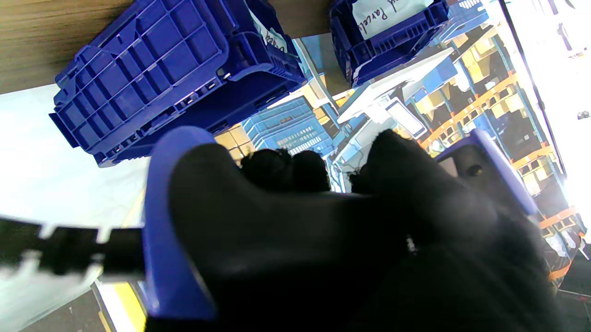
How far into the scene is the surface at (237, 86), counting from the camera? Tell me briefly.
Looking through the camera, the surface at (237, 86) is about 45.8 cm away.
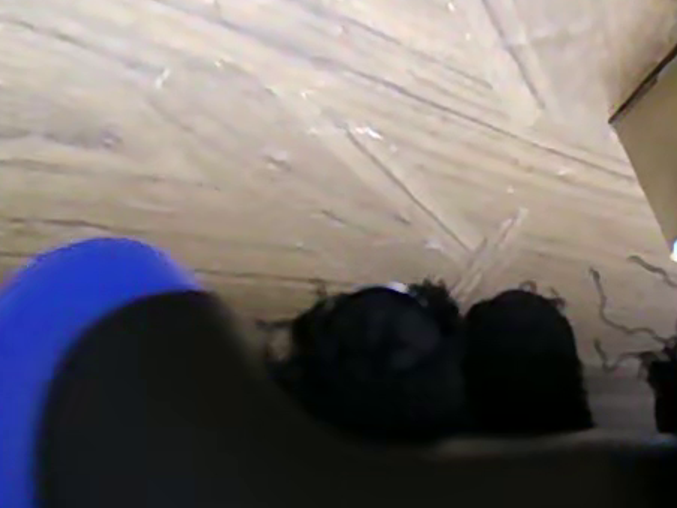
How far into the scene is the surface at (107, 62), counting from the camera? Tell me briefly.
Looking through the camera, the surface at (107, 62) is about 17.3 cm away.
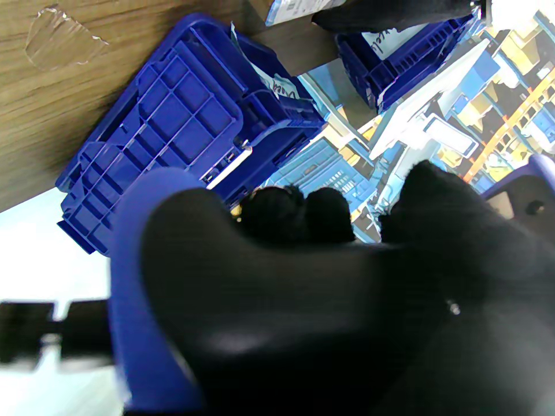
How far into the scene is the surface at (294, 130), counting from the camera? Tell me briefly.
Looking through the camera, the surface at (294, 130) is about 46.5 cm away.
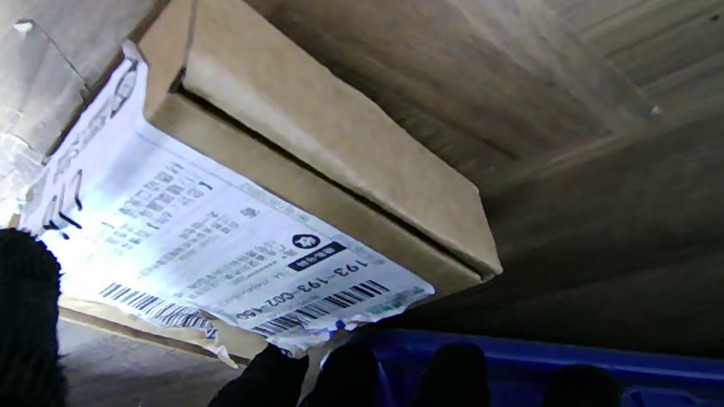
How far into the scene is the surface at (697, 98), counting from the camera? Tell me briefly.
Looking through the camera, the surface at (697, 98) is about 13.0 cm away.
